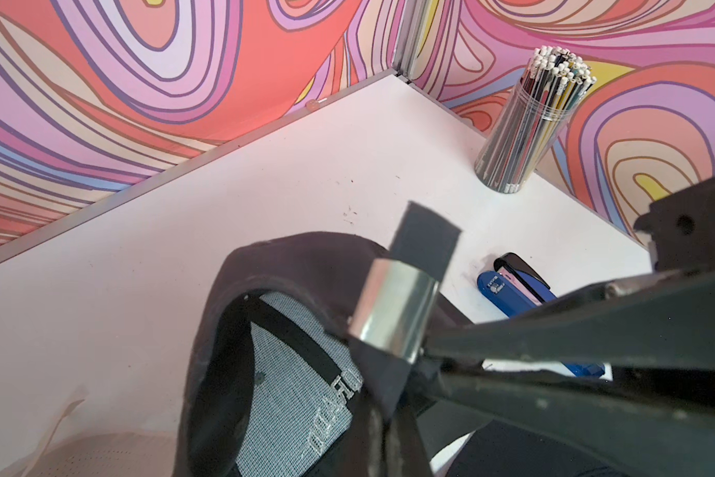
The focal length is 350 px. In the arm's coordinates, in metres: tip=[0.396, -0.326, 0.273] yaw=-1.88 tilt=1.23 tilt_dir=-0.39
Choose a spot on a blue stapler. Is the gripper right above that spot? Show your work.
Blue stapler: at (526, 296)
Spot straight below the gripper: (379, 400)
Gap right in the image ≈ 0.225 m
Gap up in the image ≈ 0.176 m
Image right, in the arm's axes = (cos(yaw), sin(yaw)) = (cos(-1.88), sin(-1.88)) = (-0.304, -0.953)
Image up, in the arm's axes = (-sin(yaw), cos(yaw)) = (0.953, -0.304)
Move = gap right × image right + gap up × image up = 0.225 × (-0.304, -0.953) + 0.176 × (0.953, -0.304) = (0.099, -0.268) m
Target = tip + move = (0.396, -0.326) + (0.099, -0.268) = (0.495, -0.594) m
Length of the move = √(0.099² + (-0.268)²) = 0.286 m
Lined up (within 0.02 m)? 0.286 ≥ 0.02, so no
